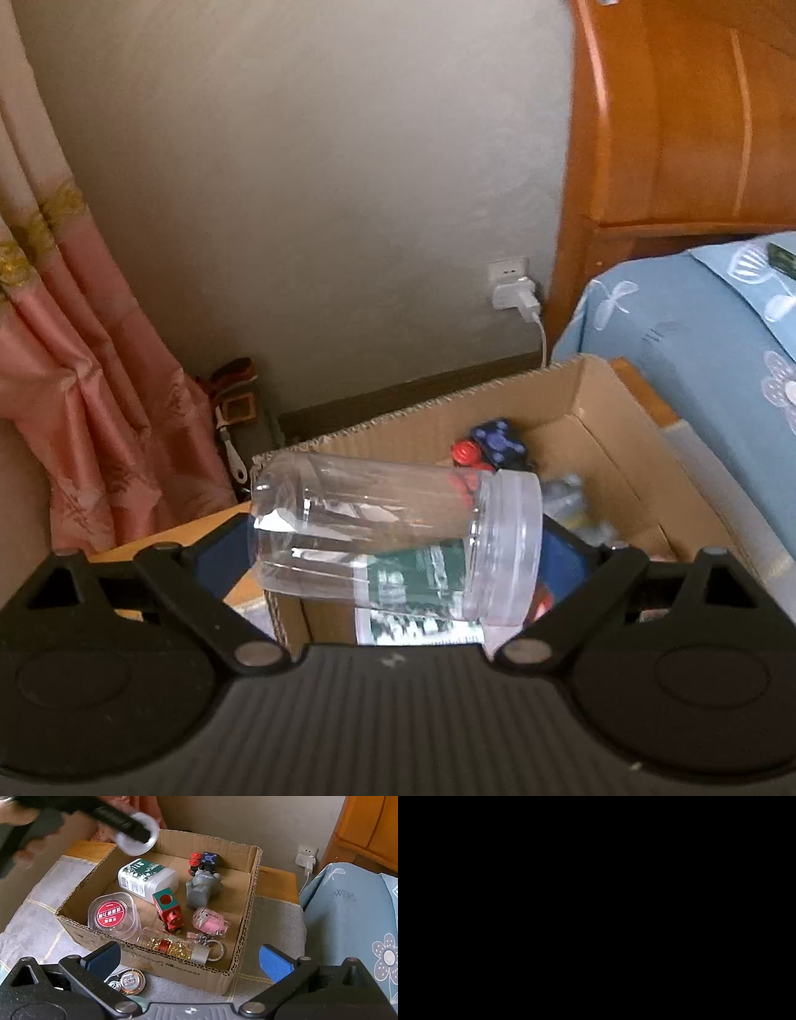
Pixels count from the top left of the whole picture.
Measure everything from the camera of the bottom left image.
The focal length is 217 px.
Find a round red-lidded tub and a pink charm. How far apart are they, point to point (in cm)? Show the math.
Round red-lidded tub: pixel (113, 916), depth ≈ 29.0 cm
Pink charm: pixel (211, 920), depth ≈ 29.2 cm
Gap across the image ≈ 13.8 cm
Depth gap = 29.2 - 29.0 = 0.2 cm
Straight-line distance = √(gap across the image² + depth gap²) = √(13.8² + 0.2²) = 13.8 cm
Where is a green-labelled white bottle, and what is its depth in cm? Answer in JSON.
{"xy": [146, 877], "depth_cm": 32.5}
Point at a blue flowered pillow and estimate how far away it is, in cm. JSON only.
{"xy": [372, 921], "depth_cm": 43.7}
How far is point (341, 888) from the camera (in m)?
0.52
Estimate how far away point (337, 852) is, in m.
0.59
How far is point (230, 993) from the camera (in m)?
0.27
